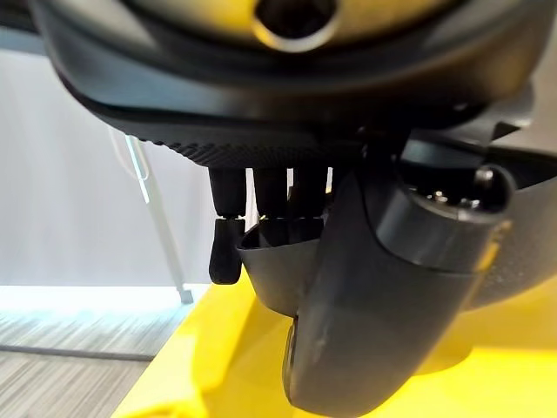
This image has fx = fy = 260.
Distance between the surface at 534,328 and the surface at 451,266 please 15.7 centimeters
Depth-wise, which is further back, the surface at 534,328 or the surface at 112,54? the surface at 534,328
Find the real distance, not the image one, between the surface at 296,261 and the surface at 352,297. 2.8 centimeters
